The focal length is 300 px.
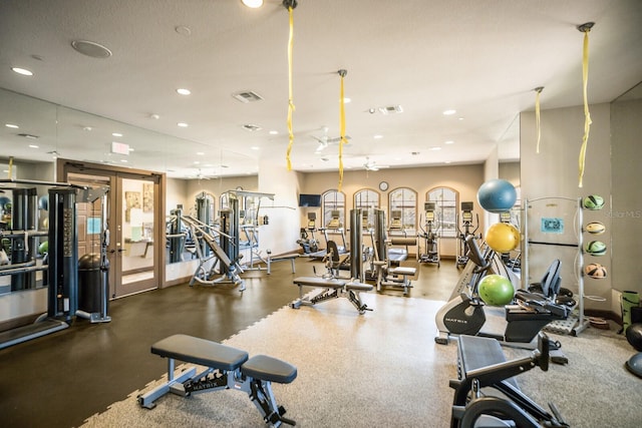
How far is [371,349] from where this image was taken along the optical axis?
10.3ft

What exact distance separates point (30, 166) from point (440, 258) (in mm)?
9892

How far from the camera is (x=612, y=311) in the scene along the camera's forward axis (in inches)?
161

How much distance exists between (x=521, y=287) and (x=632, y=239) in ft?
4.80

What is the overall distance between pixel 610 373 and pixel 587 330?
1262mm

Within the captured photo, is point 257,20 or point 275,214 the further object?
point 275,214

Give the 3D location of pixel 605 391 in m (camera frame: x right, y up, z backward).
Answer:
(2.30, -1.44, -2.40)

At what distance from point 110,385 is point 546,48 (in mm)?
4948

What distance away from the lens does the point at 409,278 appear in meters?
6.73

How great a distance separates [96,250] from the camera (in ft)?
17.3

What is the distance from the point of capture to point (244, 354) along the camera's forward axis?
2107 millimetres

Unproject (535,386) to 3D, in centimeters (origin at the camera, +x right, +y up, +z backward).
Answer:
(178, -144, -247)

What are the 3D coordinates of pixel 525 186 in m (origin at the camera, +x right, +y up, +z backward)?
(3.11, 0.41, -4.52)

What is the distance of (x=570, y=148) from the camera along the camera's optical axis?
4305 millimetres

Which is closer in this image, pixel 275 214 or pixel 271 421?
pixel 271 421

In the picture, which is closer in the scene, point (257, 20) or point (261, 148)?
point (257, 20)

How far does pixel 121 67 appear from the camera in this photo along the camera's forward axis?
3170 millimetres

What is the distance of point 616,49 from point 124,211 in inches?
279

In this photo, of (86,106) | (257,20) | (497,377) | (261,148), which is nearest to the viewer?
(497,377)

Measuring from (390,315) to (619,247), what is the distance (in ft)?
10.6

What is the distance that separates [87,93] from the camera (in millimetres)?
3857

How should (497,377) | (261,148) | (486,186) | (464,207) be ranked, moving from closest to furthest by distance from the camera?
(497,377) < (486,186) < (261,148) < (464,207)

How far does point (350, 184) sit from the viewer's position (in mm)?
11008
